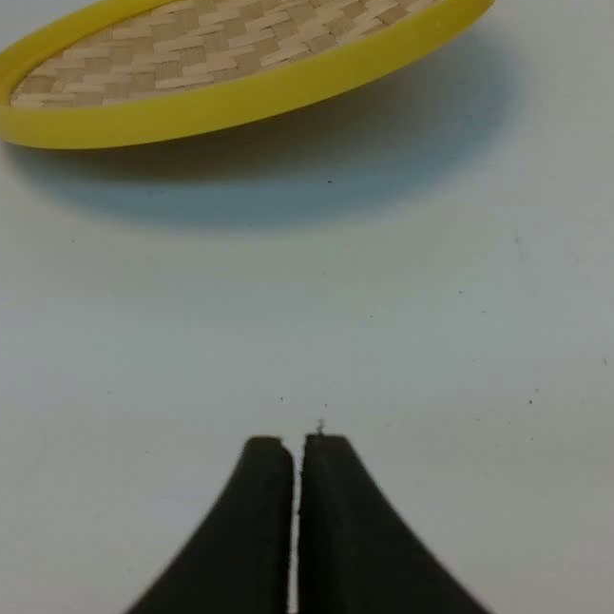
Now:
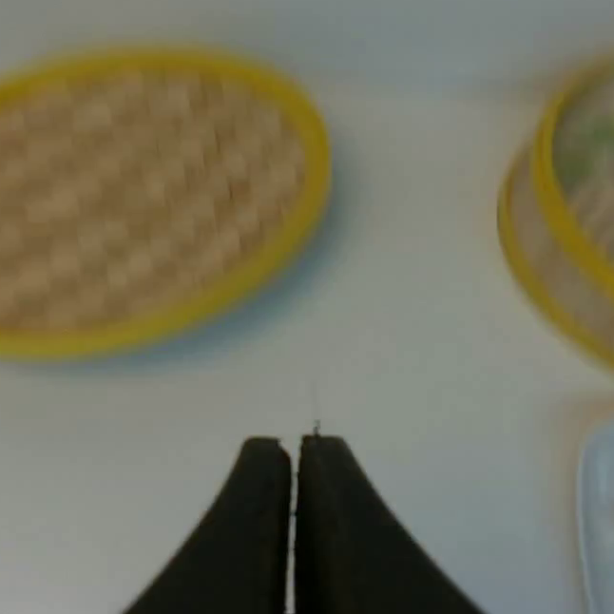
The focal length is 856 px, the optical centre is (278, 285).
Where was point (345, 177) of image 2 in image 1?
[507, 37]
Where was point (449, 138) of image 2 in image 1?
out of view
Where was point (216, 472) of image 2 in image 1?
[400, 259]
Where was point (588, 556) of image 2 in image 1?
out of view
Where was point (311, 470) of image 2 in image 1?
on the gripper
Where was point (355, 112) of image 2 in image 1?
out of view
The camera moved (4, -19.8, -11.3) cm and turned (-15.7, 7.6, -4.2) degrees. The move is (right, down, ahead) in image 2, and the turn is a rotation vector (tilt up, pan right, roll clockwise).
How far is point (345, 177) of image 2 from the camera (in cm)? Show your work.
Same point in image 1: (507, 37)
Lens distortion: small
Corrected for the turn = (507, 37) rotated by (15.7, -7.6, 4.2) degrees = (437, -218)
Disparity in y = -218 − 177 = -395 px
Pixels from centre = -218 − 285 = -503 px
Depth = (focal length × move down − pixels from centre × move ahead) ÷ disparity = (856 × (-19.8) − (-503) × (-11.3)) ÷ (-395) = (-16948.8 − 5683.9) ÷ (-395) = -22632.7 ÷ (-395) = 57.3 cm
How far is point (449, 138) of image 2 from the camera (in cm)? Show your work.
Same point in image 1: out of view, so can't triangulate
Estimated depth ≈ 60.3 cm
